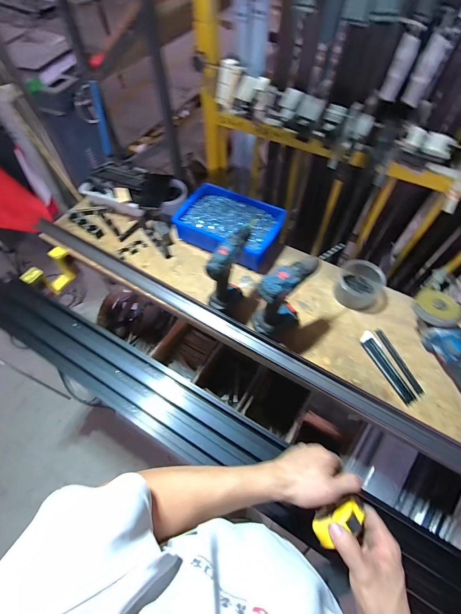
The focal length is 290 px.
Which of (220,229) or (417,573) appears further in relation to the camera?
(220,229)

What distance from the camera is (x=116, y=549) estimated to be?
0.235 meters

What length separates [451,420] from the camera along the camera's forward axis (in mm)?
655

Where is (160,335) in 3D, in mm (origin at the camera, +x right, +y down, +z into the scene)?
(-324, 131, 1332)

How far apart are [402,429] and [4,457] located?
1.926m

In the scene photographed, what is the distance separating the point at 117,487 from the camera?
31.5 cm

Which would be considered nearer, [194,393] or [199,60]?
[194,393]

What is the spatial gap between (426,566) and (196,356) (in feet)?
3.368

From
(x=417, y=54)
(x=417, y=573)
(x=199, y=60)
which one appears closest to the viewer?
(x=417, y=573)

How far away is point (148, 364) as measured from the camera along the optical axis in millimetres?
730

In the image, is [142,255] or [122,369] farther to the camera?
[142,255]

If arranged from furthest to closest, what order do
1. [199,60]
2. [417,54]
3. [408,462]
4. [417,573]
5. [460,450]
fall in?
[408,462] → [199,60] → [417,54] → [460,450] → [417,573]

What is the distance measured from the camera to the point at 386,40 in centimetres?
74.7

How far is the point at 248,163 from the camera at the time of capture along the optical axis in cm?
103.9

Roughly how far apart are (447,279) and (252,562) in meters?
0.990

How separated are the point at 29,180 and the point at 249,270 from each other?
1.482m

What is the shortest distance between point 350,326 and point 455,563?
491mm

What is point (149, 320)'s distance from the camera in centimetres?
147.5

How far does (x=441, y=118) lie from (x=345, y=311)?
2.033 feet

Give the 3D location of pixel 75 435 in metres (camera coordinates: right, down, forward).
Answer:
(-0.815, 0.678, 1.529)

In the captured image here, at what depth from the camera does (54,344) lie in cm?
75.6

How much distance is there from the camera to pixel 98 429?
1.546 metres

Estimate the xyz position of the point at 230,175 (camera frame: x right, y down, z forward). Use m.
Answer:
(-0.001, -0.516, 1.140)
